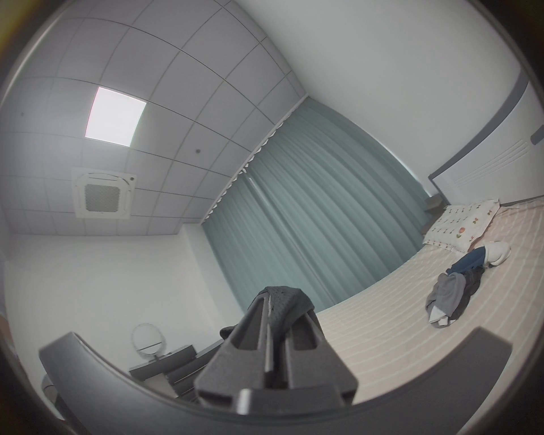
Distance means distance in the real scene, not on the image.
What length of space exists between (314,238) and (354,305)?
950 mm

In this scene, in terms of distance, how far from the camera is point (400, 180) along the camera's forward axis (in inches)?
52.33

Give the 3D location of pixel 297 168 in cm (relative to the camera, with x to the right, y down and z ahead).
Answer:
(37.3, -70.9, 203.7)

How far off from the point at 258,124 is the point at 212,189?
1.40 meters

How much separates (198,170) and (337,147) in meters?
2.07

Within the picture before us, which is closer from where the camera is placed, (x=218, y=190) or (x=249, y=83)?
(x=249, y=83)

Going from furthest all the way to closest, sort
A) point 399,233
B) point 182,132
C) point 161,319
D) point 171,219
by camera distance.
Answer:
1. point 171,219
2. point 161,319
3. point 182,132
4. point 399,233

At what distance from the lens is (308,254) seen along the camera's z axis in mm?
1903

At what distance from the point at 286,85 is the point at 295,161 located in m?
1.15

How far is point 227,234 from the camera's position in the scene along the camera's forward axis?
8.976ft

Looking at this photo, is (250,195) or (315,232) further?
(250,195)

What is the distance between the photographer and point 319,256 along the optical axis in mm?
1824

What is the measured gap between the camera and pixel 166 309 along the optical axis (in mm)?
1885

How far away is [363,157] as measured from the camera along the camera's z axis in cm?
156.1

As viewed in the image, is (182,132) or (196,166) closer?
(182,132)

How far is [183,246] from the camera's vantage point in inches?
109.43

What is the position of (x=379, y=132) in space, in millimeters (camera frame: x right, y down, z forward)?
(1194, -939, 1248)

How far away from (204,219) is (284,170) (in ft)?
6.95

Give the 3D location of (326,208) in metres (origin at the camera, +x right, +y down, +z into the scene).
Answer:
(0.701, -0.119, 1.801)

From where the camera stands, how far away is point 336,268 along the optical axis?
5.554 feet

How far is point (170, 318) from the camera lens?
1.83 meters

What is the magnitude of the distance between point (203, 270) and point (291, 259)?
1698mm

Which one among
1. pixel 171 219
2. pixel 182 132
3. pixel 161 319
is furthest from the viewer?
pixel 171 219
